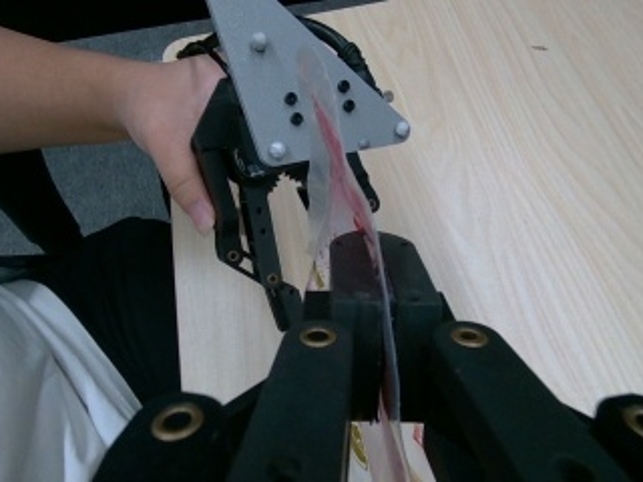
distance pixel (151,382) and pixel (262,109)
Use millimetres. around 325 mm
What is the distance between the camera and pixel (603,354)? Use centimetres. around 30.3 cm
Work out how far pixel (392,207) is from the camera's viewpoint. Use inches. around 14.4 in
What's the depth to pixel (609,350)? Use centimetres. around 30.4 cm
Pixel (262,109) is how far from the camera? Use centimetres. around 15.2 cm
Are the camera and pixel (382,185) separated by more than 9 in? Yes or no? yes
